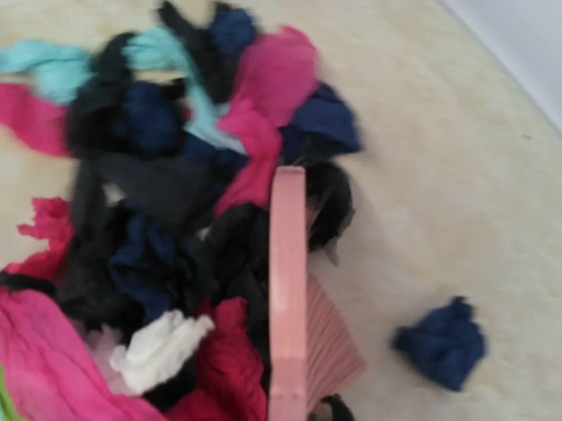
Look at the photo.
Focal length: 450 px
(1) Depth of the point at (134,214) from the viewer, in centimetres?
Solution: 18.4
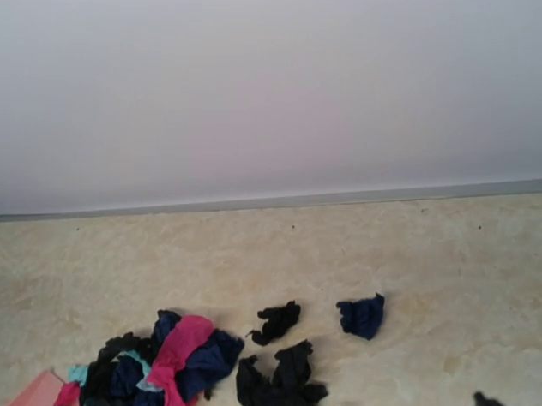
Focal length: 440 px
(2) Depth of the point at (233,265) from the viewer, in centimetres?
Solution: 56.1
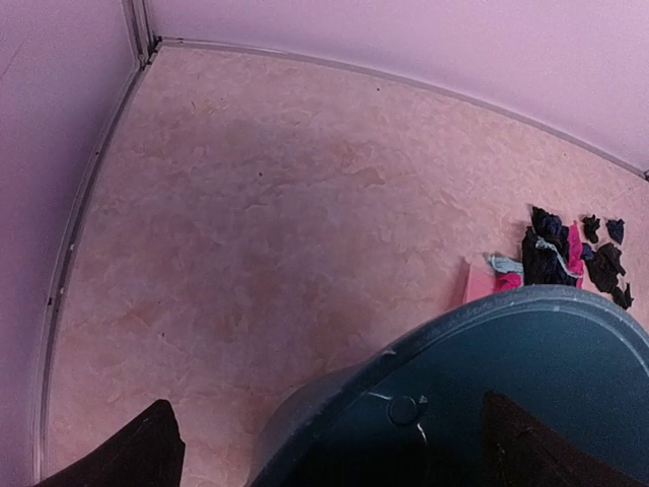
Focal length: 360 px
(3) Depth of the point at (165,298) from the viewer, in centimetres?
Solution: 34.2
